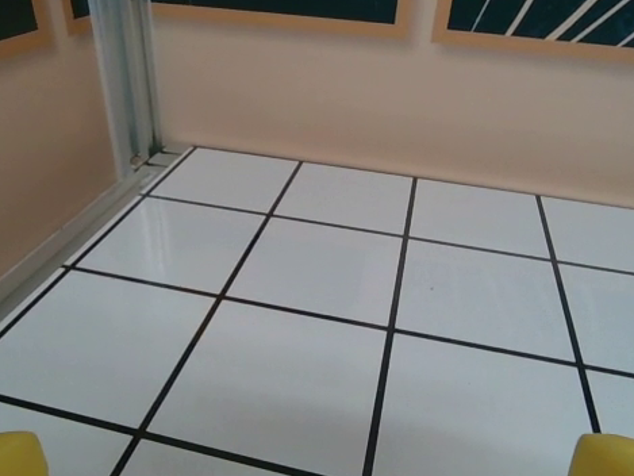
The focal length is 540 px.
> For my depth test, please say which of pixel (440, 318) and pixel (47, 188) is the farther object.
pixel (47, 188)
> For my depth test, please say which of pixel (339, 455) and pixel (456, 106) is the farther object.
pixel (456, 106)
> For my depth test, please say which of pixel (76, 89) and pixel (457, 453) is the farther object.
pixel (76, 89)
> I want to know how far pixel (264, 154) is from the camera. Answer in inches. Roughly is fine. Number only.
19
